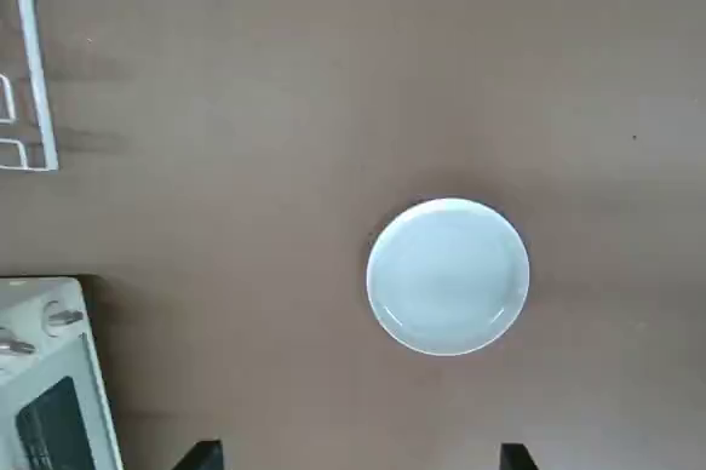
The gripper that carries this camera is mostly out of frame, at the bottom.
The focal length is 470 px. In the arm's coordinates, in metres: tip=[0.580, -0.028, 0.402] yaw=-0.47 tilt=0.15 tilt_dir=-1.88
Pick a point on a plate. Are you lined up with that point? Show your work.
Plate: at (448, 269)
Where the gripper would land: (379, 249)
Offset right in the image ~ 0.080 m
Offset up in the image ~ -0.025 m
Image right, in the arm's axes = (cos(yaw), sin(yaw)) = (cos(-0.47), sin(-0.47)) = (0.892, -0.453)
Image up, in the arm's axes = (-sin(yaw), cos(yaw)) = (0.453, 0.892)
Move = offset right * image right + offset up * image up = 0.080 * (0.892, -0.453) + (-0.025) * (0.453, 0.892) = (0.060, -0.059) m
Goal = tip + move = (0.580, -0.028) + (0.060, -0.059) = (0.640, -0.087) m
Length of the move = sqrt(0.060**2 + (-0.059)**2) = 0.084 m
Lined up (within 0.02 m)? 0.084 >= 0.02, so no
